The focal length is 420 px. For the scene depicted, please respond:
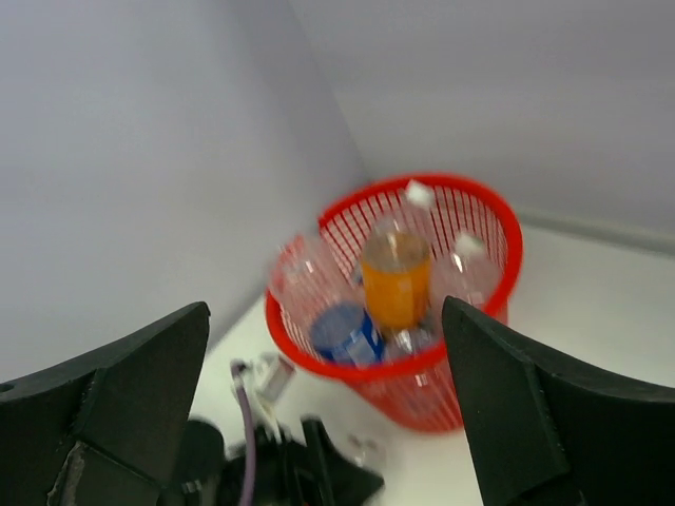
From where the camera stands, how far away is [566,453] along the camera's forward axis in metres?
0.069

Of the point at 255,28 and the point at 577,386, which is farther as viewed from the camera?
the point at 255,28

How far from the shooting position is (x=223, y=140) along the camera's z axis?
0.663m

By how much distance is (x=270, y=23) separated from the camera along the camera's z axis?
65.8cm

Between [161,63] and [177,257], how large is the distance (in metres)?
0.287

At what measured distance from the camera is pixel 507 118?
58.2 cm

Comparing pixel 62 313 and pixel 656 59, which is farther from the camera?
pixel 62 313

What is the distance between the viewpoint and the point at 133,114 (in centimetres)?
57.1

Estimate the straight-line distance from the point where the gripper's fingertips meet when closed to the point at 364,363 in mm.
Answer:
241

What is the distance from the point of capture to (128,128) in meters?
0.571

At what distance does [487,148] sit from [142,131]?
1.680 ft

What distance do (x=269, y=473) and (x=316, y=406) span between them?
0.213 meters

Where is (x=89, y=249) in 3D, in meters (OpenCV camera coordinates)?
(-0.353, -0.010, 0.583)

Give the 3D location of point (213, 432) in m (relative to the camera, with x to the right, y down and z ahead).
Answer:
(-0.094, 0.132, 0.310)

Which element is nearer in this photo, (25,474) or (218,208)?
(25,474)

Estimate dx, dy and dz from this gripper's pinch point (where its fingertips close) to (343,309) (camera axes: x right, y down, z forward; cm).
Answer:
(0.9, 3.5, 27.3)

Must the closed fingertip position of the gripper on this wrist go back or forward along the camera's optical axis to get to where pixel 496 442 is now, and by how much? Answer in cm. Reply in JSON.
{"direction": "back", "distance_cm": 4.9}

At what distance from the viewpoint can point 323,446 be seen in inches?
14.22

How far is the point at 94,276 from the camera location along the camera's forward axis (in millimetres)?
598

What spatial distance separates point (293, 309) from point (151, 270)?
337 mm

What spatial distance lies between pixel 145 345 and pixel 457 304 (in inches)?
3.67

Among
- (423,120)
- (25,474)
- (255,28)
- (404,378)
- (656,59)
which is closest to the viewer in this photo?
(25,474)

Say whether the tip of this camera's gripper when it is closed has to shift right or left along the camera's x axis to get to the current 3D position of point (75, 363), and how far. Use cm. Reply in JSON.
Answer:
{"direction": "left", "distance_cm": 5.3}

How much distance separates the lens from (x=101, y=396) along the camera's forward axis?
0.271ft

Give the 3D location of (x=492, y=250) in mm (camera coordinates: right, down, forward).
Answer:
(147, -6, 402)

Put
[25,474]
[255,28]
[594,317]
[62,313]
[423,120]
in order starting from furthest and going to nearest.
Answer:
1. [423,120]
2. [255,28]
3. [62,313]
4. [594,317]
5. [25,474]

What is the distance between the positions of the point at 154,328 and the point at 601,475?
10.5cm
